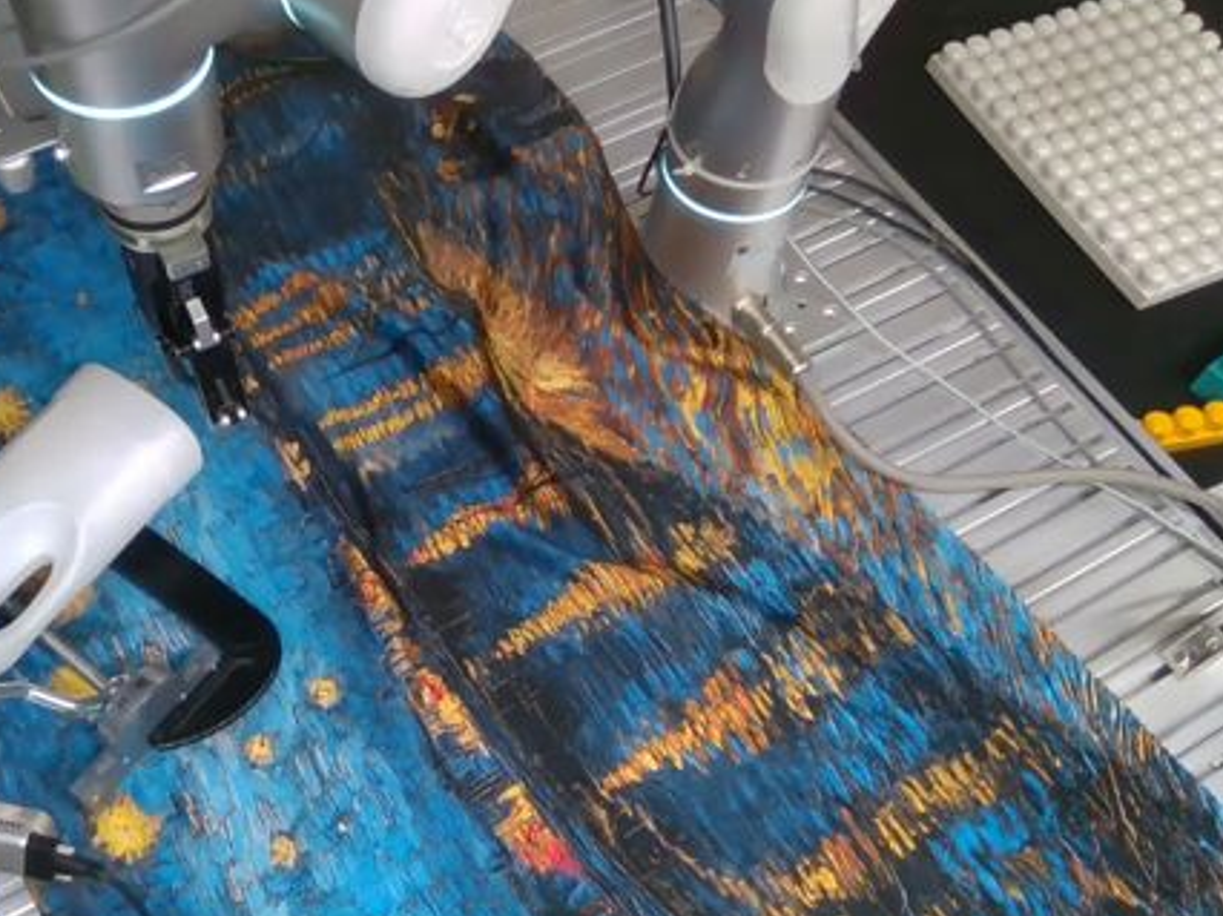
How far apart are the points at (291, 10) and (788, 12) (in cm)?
39.8
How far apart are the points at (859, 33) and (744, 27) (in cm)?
8.5
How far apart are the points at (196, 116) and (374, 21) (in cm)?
14.1
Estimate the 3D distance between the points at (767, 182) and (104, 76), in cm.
59.2
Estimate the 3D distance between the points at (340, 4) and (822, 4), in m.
0.415
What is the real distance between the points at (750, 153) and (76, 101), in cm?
56.3
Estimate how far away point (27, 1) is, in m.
0.656
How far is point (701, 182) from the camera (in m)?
1.089
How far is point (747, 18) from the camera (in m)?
0.946
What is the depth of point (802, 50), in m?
0.941
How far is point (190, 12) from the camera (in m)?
0.687
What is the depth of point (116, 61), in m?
0.677
